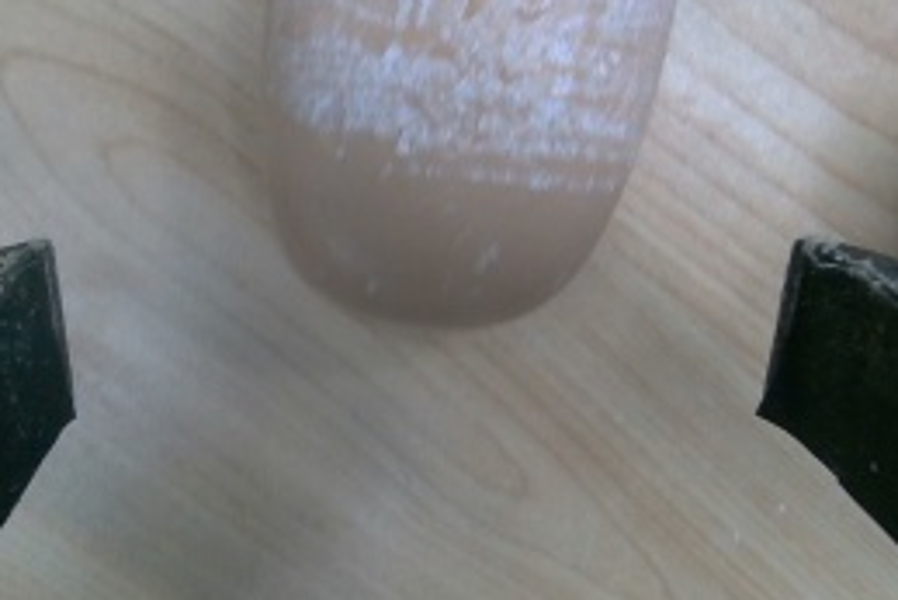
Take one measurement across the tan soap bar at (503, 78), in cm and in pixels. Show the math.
Real size ≈ 5.4 cm
Edge pixels: (272, 78), (657, 78)
Size in the image = 657 − 272 = 385 px
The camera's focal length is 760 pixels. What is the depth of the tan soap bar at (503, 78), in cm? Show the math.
Distance = focal length × real size ÷ size in the image = 760 × 5.4 ÷ 385 = 10.7 cm
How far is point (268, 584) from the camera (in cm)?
15.7
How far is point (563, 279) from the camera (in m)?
0.116
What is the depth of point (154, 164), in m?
0.130
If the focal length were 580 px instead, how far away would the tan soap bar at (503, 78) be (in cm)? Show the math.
Distance = focal length × real size ÷ size in the image = 580 × 5.4 ÷ 385 = 8.1 cm
